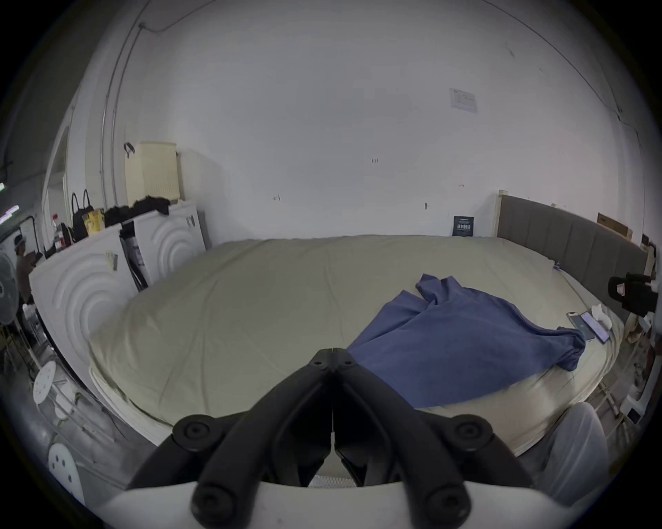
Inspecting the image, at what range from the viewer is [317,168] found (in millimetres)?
1128

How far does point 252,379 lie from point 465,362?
418mm

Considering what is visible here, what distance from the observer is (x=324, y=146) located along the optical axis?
3.503ft

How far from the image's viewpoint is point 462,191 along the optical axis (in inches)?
42.82

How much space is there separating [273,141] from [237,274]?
898 mm

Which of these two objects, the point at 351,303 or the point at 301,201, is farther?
the point at 301,201

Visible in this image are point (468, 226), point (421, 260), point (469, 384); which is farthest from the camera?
point (468, 226)

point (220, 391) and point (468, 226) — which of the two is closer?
point (220, 391)

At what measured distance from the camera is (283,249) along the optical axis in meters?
0.994

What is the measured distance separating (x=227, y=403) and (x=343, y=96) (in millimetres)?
1476

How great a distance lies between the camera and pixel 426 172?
42.21 inches

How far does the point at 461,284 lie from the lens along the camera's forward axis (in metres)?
0.571

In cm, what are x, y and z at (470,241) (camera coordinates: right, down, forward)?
(82.6, -14.1, 97.6)

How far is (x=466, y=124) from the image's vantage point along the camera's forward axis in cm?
88.6

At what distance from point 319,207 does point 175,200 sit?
3.620ft

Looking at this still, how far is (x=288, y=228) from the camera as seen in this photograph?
1299 millimetres

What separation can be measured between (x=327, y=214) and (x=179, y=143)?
1385 mm

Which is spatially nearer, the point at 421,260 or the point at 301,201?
the point at 421,260

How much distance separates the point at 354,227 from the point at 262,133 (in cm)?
88.9

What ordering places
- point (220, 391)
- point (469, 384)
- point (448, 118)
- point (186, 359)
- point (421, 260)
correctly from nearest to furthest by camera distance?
point (469, 384) < point (220, 391) < point (186, 359) < point (421, 260) < point (448, 118)

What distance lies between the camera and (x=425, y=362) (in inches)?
12.55

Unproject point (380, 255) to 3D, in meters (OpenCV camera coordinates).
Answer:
(0.219, -0.046, 0.857)

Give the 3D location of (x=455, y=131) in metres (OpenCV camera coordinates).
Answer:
(0.821, -0.889, 0.923)
